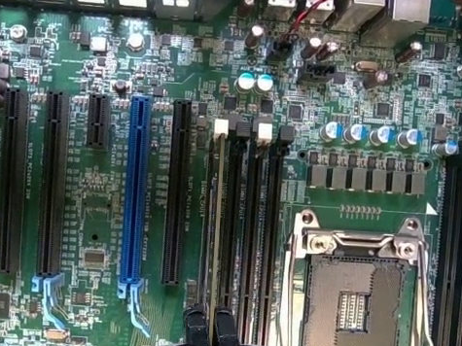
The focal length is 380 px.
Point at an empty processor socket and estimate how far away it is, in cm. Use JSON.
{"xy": [353, 307], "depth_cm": 19.7}
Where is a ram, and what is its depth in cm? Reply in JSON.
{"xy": [211, 231], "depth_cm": 19.3}
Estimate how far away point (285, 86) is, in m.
0.194
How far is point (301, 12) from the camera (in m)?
0.186
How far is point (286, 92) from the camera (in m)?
0.195
